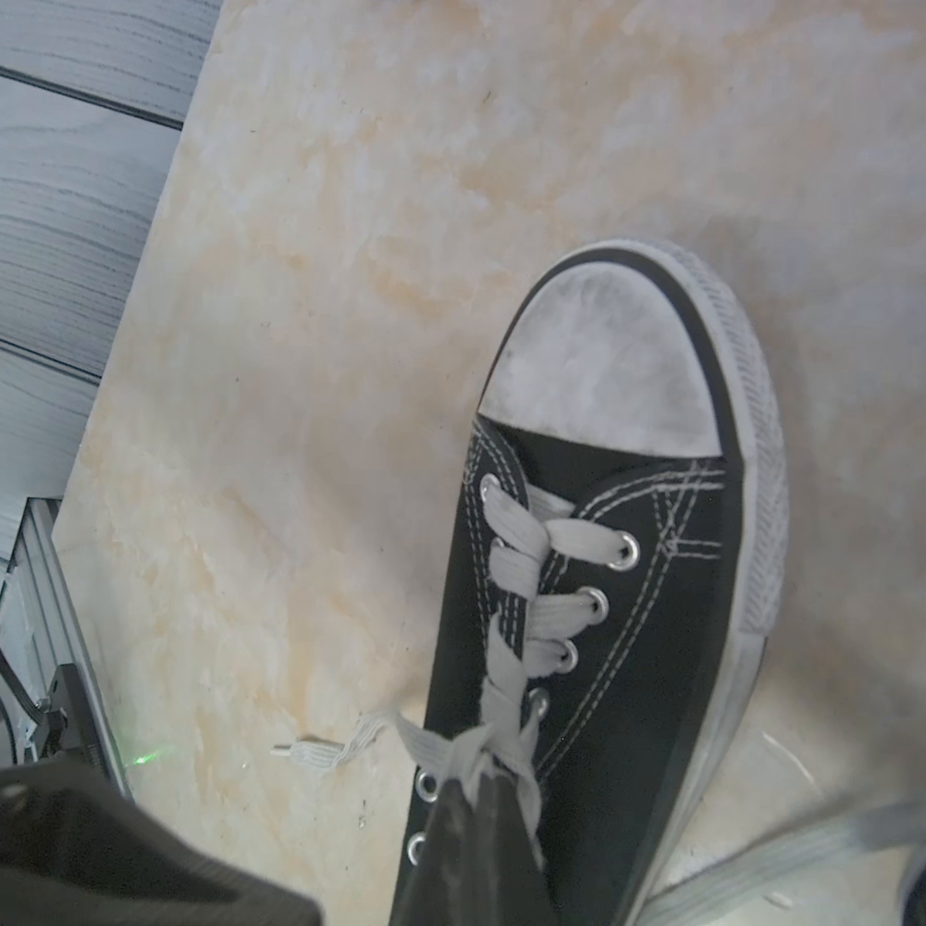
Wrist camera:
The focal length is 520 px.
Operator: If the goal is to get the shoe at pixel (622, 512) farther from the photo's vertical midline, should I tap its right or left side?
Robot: Left
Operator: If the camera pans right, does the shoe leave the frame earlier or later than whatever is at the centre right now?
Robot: Later
